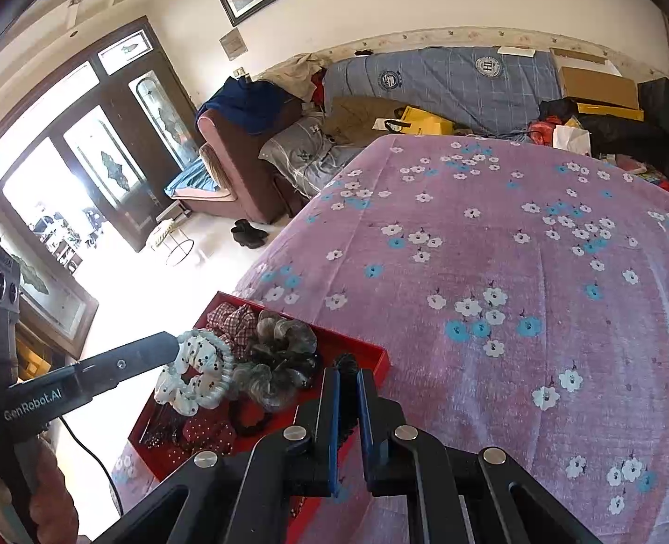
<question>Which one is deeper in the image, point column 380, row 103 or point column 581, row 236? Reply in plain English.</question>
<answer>Checking point column 581, row 236 against point column 380, row 103, the farther from the camera turns out to be point column 380, row 103.</answer>
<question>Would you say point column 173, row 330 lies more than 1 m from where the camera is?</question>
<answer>Yes</answer>
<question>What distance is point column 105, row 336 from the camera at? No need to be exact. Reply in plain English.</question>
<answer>The photo places point column 105, row 336 at a depth of 2.0 m.</answer>
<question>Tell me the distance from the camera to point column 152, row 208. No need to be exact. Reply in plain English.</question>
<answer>Relative to the camera, point column 152, row 208 sits at a depth of 2.9 m.</answer>
